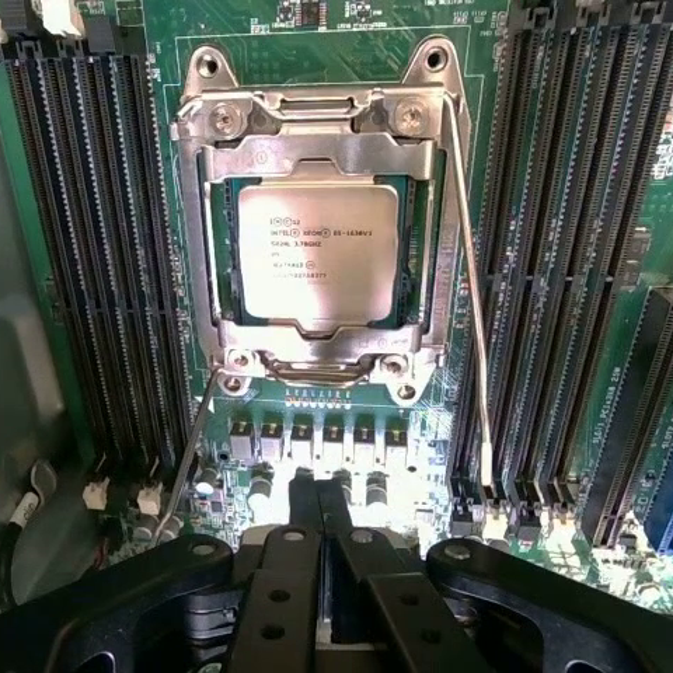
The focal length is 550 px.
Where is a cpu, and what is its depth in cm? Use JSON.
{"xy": [316, 253], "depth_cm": 15.2}
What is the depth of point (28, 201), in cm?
16.4
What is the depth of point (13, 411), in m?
0.18
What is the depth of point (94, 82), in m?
0.14
